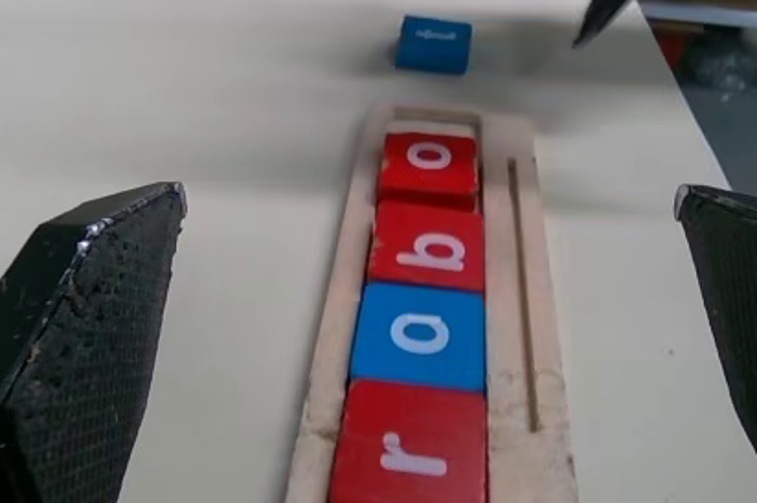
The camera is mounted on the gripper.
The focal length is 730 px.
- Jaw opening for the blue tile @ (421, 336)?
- About 3.1 cm
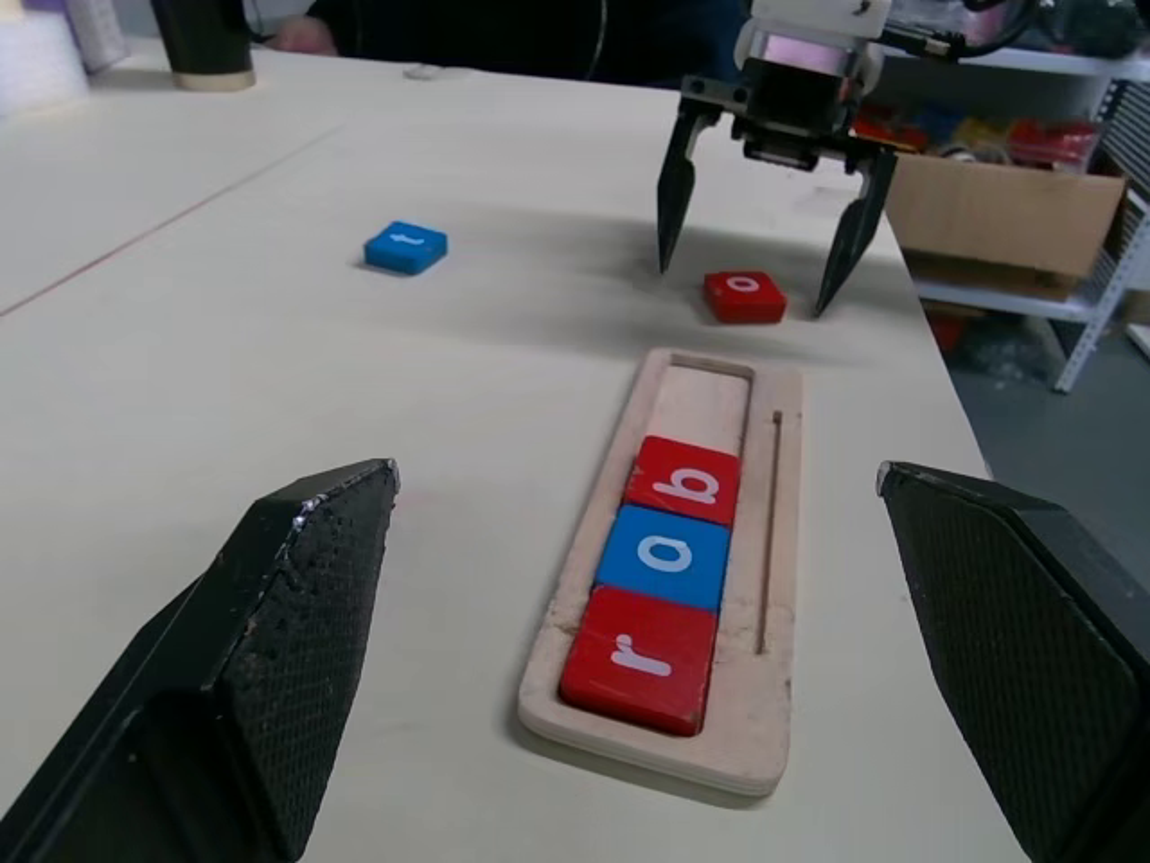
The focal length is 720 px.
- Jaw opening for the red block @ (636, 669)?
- About 3.1 cm
